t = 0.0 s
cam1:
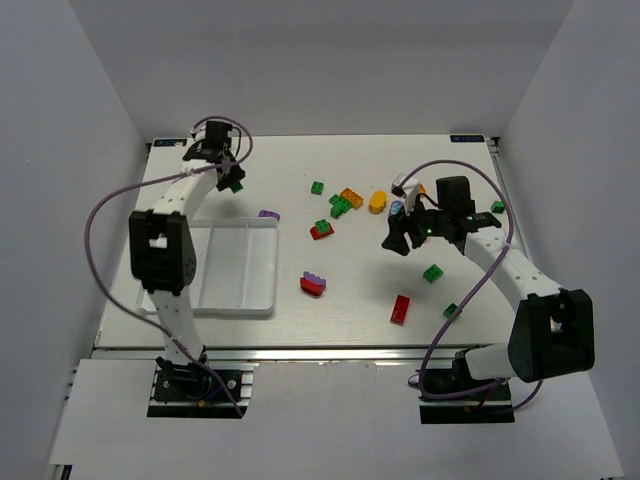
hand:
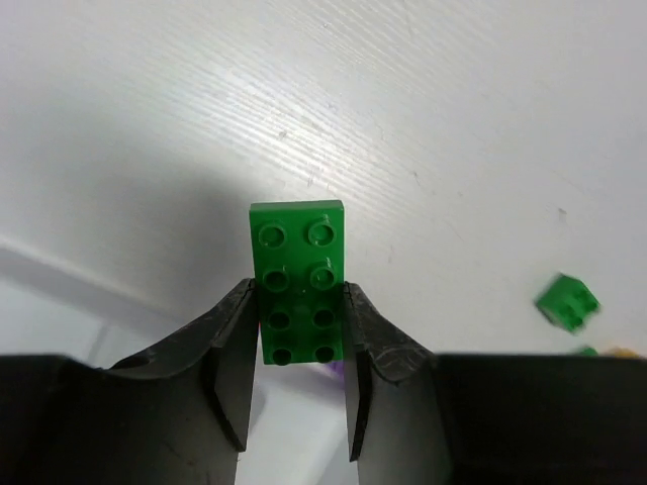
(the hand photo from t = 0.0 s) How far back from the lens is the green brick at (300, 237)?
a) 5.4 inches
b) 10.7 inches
a
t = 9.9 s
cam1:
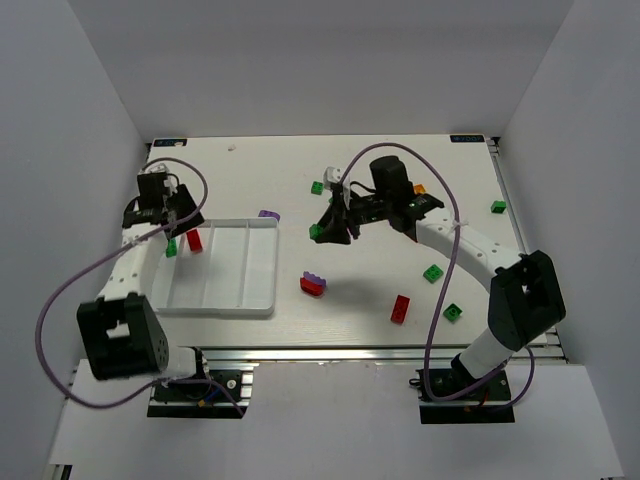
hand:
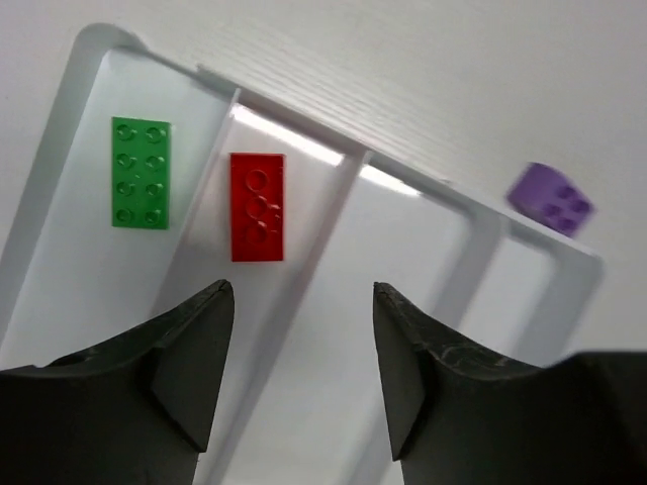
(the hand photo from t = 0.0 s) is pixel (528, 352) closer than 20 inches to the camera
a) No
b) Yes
b
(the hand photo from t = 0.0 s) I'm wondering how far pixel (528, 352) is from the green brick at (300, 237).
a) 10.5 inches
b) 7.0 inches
a
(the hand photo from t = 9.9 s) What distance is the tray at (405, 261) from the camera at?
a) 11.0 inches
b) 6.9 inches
a
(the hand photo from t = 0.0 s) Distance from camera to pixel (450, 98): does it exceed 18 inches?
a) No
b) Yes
a
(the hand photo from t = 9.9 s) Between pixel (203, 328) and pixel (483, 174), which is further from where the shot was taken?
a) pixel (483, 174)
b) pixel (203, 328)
a
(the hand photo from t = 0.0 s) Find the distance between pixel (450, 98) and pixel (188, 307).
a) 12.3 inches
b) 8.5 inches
b
